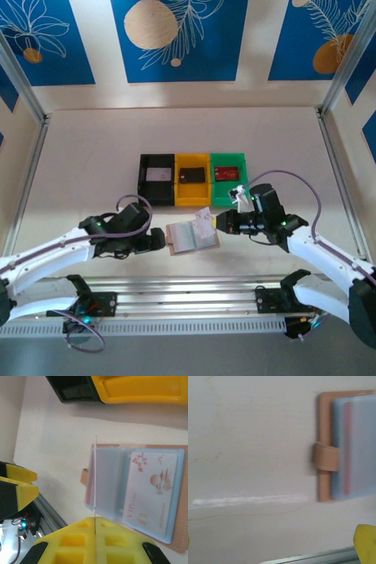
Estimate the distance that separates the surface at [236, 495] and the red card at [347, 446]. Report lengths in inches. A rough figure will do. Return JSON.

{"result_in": 4}

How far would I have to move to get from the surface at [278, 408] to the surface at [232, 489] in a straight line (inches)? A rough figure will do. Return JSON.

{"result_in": 3}

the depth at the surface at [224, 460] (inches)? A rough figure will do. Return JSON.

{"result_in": 5}

